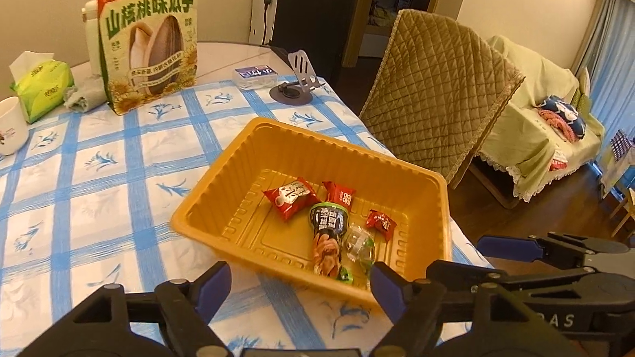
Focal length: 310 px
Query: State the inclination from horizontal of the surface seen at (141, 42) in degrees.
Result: 89
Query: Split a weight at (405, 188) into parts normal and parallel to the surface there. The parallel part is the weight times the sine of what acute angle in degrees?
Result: 76
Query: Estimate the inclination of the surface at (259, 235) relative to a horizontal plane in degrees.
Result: 1
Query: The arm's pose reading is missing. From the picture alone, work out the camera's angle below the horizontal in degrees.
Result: 41
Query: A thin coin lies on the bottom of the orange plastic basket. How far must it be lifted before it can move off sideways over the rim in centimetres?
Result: 6.5
